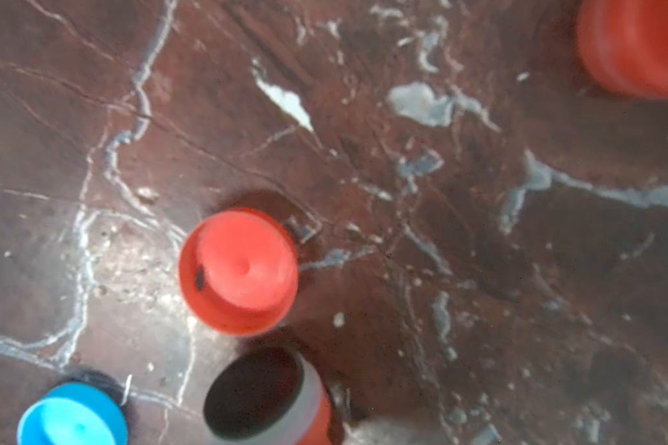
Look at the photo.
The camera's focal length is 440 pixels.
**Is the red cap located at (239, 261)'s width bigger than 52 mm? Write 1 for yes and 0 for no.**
0

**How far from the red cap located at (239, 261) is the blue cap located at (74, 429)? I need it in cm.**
6.6 cm

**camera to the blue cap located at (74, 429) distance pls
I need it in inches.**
4.6 in

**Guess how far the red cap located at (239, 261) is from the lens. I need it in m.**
0.099 m

